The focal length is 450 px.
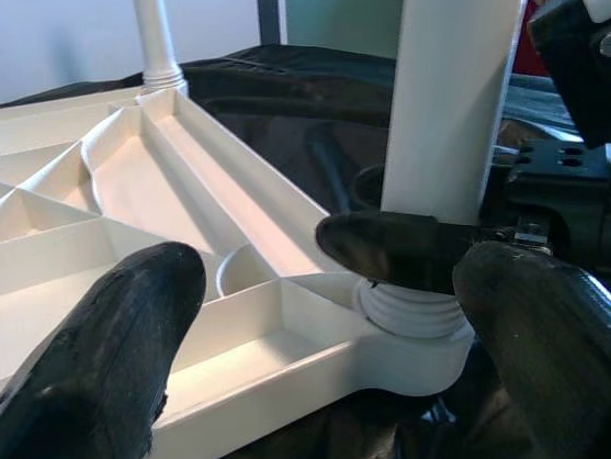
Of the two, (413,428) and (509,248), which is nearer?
(509,248)

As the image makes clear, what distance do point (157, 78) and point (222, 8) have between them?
0.385 meters

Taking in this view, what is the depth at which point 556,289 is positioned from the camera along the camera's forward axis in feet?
0.236

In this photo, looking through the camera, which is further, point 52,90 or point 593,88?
point 52,90

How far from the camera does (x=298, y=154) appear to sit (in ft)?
1.251

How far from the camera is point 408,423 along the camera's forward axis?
0.188m

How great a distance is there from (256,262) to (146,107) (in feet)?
0.984

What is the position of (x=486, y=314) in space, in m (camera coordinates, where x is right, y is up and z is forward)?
(0.037, -0.017, 0.092)

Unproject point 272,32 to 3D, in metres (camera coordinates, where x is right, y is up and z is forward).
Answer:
(-0.065, 0.392, 0.888)

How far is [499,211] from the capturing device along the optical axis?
163 mm

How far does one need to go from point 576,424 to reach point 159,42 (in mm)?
519

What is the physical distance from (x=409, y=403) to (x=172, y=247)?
0.144 metres

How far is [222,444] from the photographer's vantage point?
0.174 m

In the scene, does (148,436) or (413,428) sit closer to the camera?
(148,436)

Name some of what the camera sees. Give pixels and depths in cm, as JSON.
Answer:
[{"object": "threaded collar", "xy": [409, 320], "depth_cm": 18.2}]

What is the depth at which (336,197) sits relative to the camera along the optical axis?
1.021 feet

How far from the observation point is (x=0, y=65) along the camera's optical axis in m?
0.568

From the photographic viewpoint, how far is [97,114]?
1.482ft
